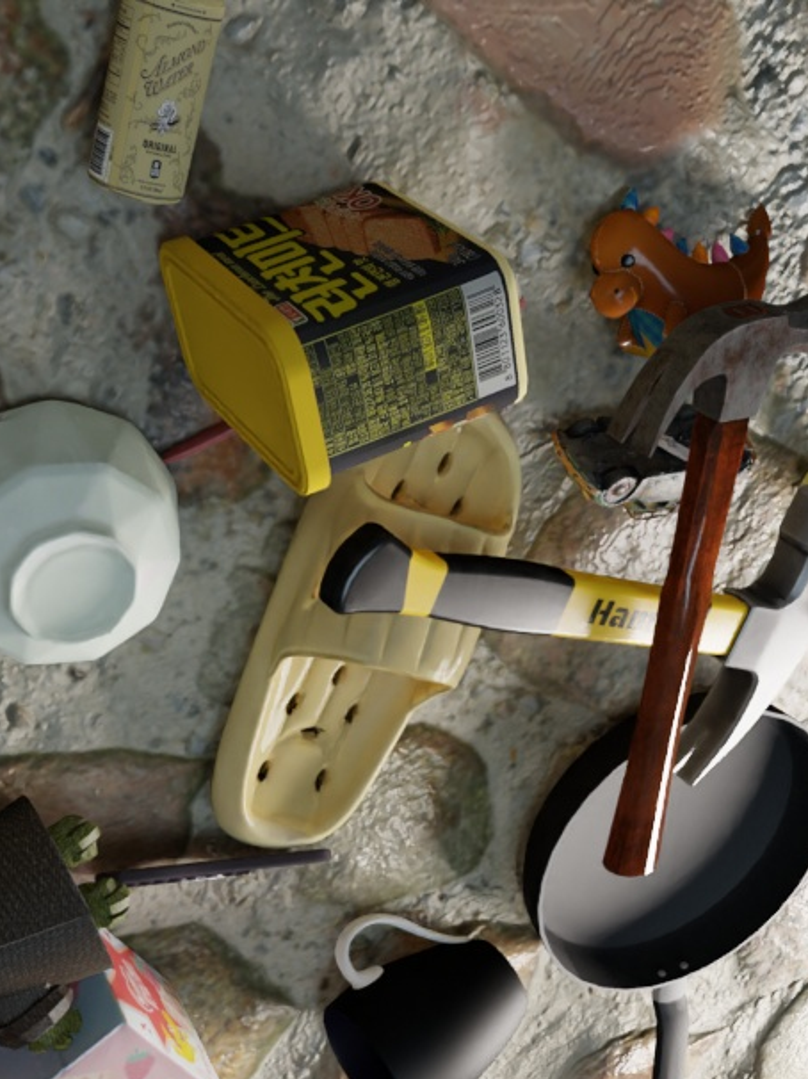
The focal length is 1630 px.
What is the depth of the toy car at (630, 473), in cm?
81.9
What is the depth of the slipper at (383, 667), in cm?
79.0
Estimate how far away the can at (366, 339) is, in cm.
66.0
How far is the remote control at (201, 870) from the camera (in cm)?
84.1
